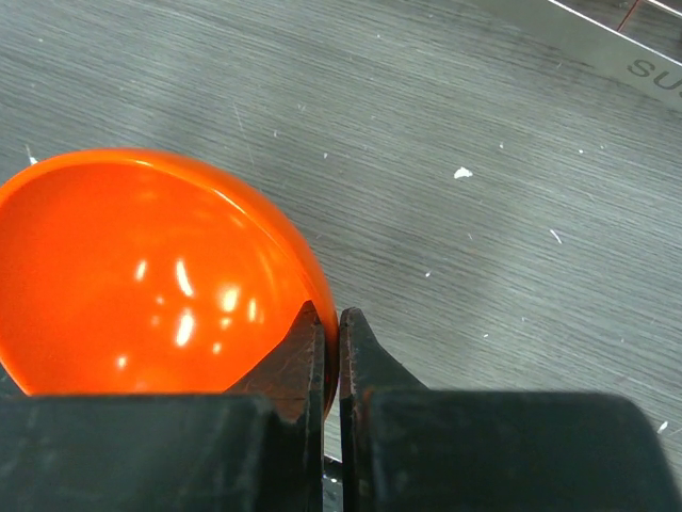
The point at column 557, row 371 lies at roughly 10 inches from the camera.
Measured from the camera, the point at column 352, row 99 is 11 inches away.
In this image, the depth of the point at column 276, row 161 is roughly 11 inches.
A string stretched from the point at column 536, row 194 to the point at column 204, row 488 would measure 11 inches.
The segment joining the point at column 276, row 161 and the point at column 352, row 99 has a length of 2 inches.
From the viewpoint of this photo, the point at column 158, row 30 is 12 inches away.
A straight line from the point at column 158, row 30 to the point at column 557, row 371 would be 13 inches long.
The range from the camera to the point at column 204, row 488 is 1 inch.
